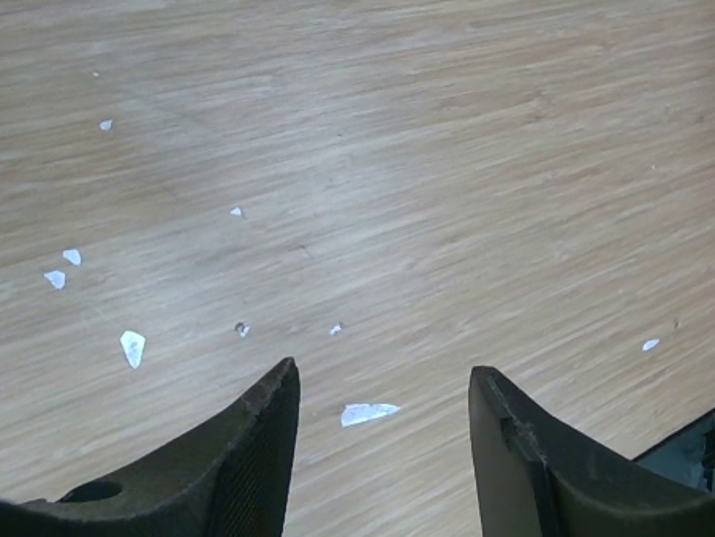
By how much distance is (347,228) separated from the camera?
0.975 feet

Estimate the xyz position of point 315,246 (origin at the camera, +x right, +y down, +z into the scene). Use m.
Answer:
(-0.019, -0.010, 0.292)

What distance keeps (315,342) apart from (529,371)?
150 millimetres

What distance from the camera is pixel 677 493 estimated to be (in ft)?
0.223

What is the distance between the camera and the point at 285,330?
29.6 centimetres

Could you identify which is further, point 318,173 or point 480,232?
point 480,232

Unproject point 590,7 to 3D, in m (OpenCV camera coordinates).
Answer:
(0.126, -0.141, 0.330)

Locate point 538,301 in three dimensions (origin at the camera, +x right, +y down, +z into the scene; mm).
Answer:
(109, 20, 368)

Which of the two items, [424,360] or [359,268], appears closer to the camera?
[359,268]

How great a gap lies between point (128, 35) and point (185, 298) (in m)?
0.104

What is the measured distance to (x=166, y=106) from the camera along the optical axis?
0.816ft

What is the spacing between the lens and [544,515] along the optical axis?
0.073 meters

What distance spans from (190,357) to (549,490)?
0.226 metres

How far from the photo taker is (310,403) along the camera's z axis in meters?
0.312

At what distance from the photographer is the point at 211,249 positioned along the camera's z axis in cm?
27.0

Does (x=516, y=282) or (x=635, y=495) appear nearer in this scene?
(x=635, y=495)

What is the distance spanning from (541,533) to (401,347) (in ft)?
0.836

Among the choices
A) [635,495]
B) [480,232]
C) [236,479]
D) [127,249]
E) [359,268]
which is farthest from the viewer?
[480,232]

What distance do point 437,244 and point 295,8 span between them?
131 mm

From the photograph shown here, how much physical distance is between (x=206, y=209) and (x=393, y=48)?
11.1 centimetres

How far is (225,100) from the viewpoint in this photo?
0.847ft

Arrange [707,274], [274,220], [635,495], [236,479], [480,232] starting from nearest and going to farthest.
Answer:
[635,495] → [236,479] → [274,220] → [480,232] → [707,274]

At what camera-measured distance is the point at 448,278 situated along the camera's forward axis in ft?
1.089
